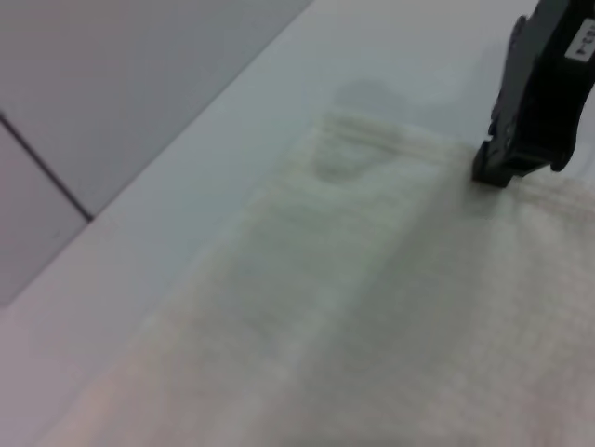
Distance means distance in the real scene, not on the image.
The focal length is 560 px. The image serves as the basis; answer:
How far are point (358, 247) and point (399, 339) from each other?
61mm

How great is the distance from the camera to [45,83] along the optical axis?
12.56 inches

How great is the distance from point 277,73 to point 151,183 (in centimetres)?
13.2

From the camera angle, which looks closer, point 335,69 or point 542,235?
point 542,235

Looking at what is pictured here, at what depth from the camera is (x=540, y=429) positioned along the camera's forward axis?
0.239 metres

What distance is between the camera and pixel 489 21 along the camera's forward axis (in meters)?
0.408

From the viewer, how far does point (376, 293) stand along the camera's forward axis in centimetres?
29.9

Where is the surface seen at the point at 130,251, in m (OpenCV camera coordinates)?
(-0.103, 0.017, 0.366)

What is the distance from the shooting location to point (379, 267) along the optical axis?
308 millimetres

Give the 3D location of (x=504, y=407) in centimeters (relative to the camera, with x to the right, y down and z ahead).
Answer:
(9.3, 7.9, 24.9)

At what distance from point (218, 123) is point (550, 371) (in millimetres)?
278

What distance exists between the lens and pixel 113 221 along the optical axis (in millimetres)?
387

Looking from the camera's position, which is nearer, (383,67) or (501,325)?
(501,325)

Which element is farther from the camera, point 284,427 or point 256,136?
point 256,136

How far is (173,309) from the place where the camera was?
0.328 metres

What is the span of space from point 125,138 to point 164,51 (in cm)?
6.3

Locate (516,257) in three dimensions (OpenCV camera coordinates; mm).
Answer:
(114, 16, 290)

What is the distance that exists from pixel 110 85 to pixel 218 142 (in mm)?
86

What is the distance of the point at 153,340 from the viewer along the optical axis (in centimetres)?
31.8

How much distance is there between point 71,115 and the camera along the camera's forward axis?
0.341 meters

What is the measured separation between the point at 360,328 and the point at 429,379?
4.2 centimetres
